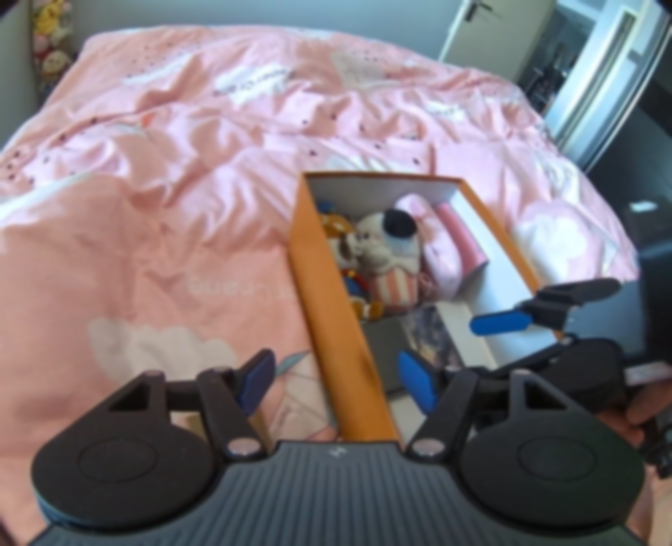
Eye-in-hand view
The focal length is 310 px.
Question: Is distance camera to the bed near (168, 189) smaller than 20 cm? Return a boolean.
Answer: false

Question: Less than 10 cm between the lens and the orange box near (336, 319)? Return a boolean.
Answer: false

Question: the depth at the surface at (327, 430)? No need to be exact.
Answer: 27 cm or so.

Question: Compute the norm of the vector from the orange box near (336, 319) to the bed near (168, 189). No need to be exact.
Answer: Looks like 26 cm.

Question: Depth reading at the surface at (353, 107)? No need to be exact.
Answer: I'd say 55 cm.

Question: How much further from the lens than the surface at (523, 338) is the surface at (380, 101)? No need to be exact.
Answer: 33 cm.

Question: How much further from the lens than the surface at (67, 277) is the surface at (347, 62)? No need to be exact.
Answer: By about 52 cm.

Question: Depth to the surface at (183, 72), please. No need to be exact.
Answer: Maybe 48 cm.

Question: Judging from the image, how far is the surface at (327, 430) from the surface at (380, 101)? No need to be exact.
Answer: Best guess: 67 cm.

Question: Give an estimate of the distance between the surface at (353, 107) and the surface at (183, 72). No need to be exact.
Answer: The distance is about 36 cm.

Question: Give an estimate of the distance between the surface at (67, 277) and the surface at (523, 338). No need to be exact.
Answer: About 45 cm, straight-line.

